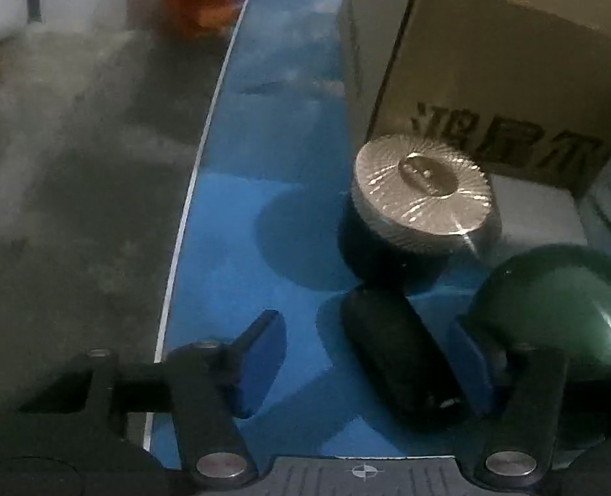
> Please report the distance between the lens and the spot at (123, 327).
66.1cm.
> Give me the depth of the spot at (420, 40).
16.7cm.
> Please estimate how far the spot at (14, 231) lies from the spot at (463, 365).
80.4cm.
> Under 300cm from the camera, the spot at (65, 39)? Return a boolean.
True
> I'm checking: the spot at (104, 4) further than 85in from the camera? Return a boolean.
False
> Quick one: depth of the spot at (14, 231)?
72.1cm.
